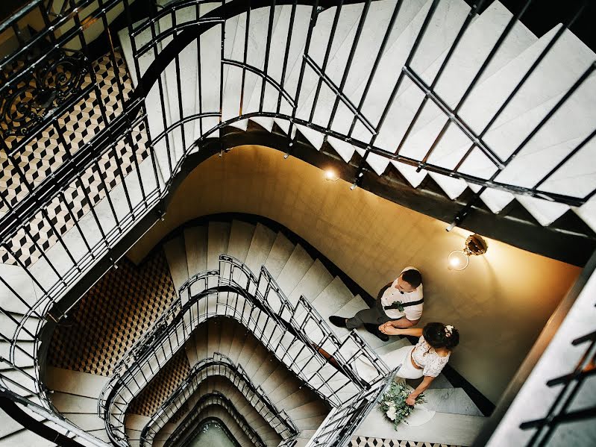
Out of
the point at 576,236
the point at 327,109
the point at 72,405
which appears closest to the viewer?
the point at 576,236

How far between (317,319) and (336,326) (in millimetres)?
999

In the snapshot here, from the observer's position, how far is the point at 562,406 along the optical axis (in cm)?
165

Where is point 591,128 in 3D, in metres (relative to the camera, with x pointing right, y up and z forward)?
(1.98, 0.64, 2.73)

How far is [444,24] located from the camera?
3.43 m

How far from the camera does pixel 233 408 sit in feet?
31.3

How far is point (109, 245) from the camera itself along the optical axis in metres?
3.36

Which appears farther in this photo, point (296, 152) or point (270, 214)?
point (270, 214)

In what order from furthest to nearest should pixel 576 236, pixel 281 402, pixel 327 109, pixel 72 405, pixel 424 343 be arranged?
pixel 281 402, pixel 72 405, pixel 424 343, pixel 327 109, pixel 576 236

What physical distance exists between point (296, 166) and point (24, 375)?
350cm

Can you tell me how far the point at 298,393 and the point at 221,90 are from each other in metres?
5.46

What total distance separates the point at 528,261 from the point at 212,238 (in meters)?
4.35

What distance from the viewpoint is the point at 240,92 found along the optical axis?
371cm

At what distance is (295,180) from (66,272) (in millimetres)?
2895

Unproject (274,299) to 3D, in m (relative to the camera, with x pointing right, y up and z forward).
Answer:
(-0.34, -1.07, 5.60)

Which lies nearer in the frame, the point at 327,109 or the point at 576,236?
the point at 576,236

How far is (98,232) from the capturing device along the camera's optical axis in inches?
134

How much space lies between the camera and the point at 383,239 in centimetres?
498

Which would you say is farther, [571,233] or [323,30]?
[323,30]

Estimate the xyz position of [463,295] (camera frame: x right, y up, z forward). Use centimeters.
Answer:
(188, -82, 457)

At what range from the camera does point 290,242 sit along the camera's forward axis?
616 cm

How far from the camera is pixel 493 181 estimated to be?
2.62 m

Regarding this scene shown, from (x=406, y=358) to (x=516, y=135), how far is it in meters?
2.51
